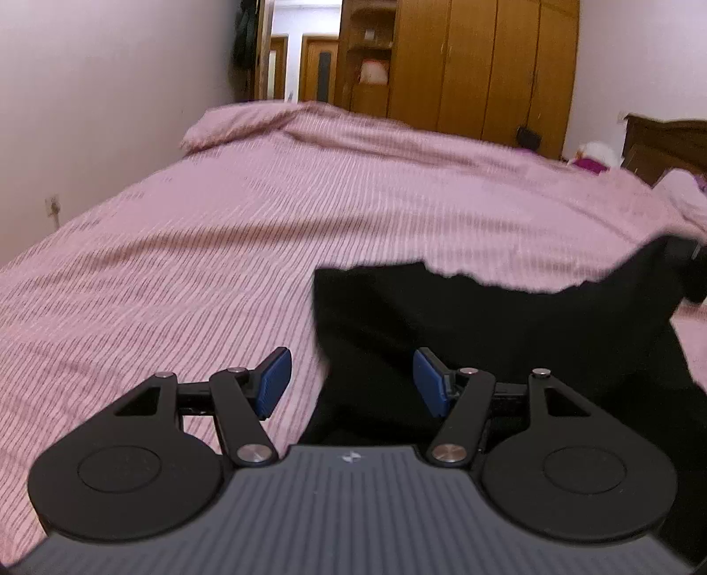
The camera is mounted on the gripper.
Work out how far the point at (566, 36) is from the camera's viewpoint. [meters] 1.902 meters
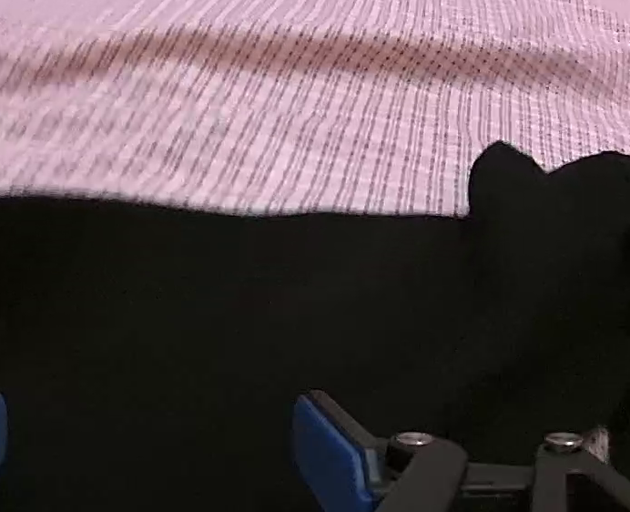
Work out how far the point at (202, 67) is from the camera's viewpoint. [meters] 0.361 meters
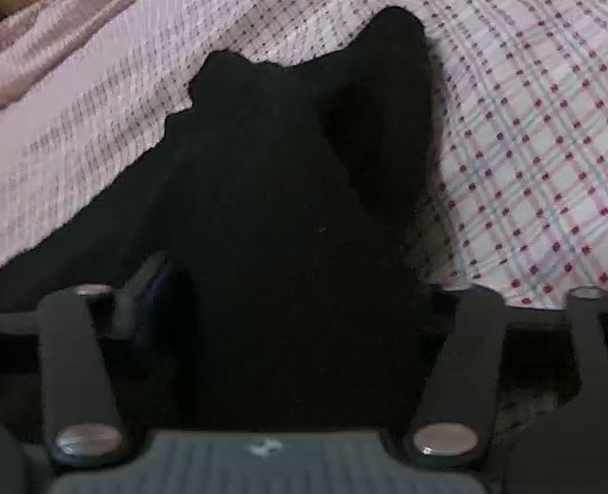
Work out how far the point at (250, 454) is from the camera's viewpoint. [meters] 0.061 meters
